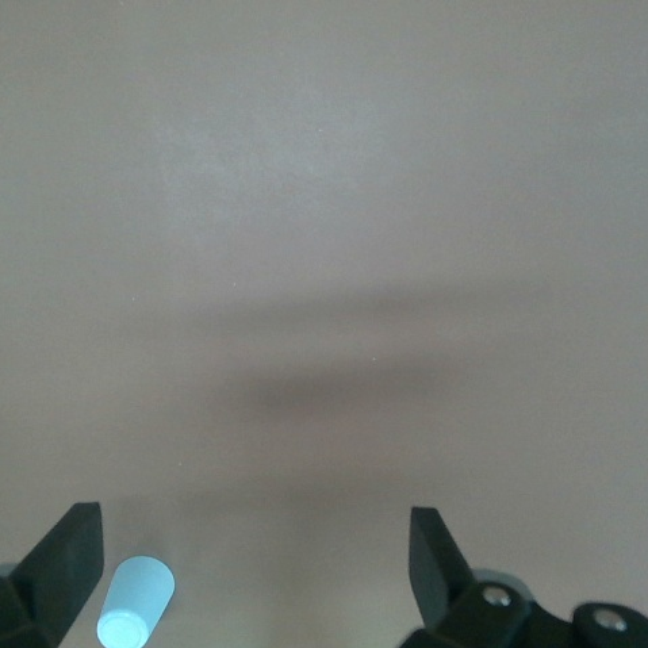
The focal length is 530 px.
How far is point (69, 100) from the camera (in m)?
0.531
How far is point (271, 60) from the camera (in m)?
0.522
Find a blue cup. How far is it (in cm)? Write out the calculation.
Pixel: (137, 602)
Opposite edges: (107, 595), (162, 614)
Size in the image = √((162 − 107)² + (614 − 595)²) = 58 px
Physical size ≈ 6.7 cm
Distance from the camera = focal length × physical size / size in the image = 530 × 6.7 / 58 = 61.2 cm
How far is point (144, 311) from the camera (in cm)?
57.5
